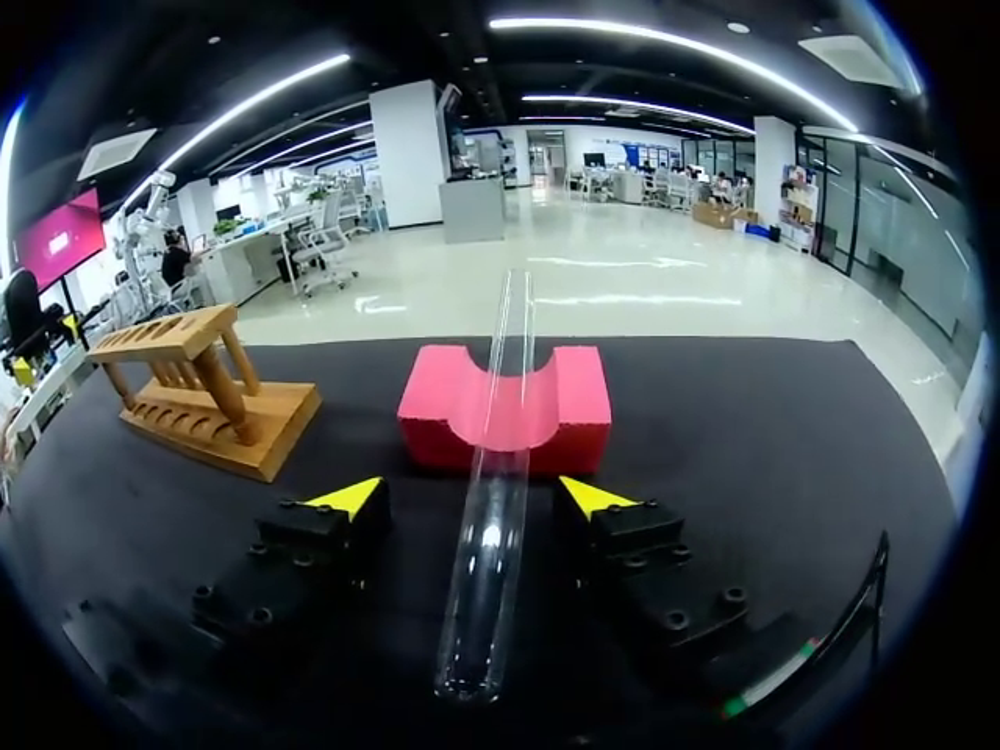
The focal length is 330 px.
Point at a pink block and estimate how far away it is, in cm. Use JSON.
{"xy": [564, 425], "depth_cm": 11.3}
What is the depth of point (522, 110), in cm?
485.6
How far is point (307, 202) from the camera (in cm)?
376.2
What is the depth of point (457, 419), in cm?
12.7
